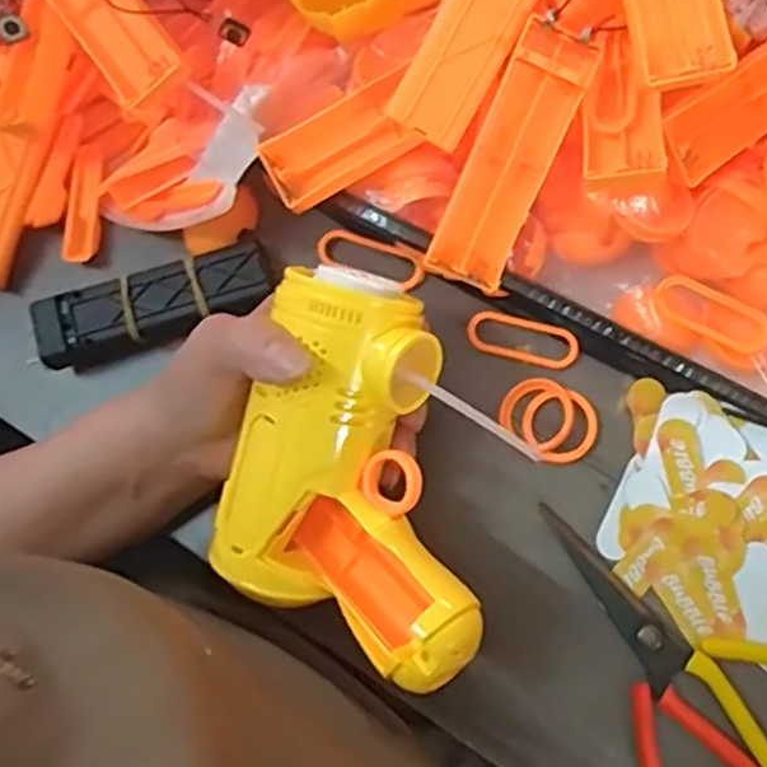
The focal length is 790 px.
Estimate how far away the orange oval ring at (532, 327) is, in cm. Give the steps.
Opposite edges: (465, 326), (579, 353)
Physical size ~ 5.7 cm
Size in the image = sqrt((579 - 465)**2 + (353 - 326)**2) = 117 px
Depth = focal length * physical size / size in the image = 790 * 5.7 / 117 = 38.5 cm
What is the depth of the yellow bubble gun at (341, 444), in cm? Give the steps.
Opposite edges: (390, 279), (292, 606)
Physical size ~ 13.1 cm
Size in the image = sqrt((390 - 292)**2 + (606 - 279)**2) = 341 px
Depth = focal length * physical size / size in the image = 790 * 13.1 / 341 = 30.3 cm
